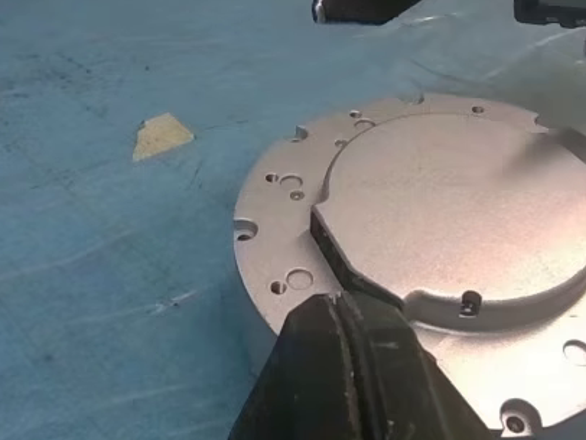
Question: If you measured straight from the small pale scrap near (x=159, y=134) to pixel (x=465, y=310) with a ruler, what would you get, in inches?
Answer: Around 6.1 in.

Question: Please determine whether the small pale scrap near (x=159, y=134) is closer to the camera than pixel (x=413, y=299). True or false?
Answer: False.

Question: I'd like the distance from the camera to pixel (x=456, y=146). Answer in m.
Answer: Around 0.132 m.

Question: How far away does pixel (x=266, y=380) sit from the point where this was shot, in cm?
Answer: Around 7.2 cm.

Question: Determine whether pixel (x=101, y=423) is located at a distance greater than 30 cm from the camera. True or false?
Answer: False.

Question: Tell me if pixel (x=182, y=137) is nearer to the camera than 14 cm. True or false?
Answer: False.

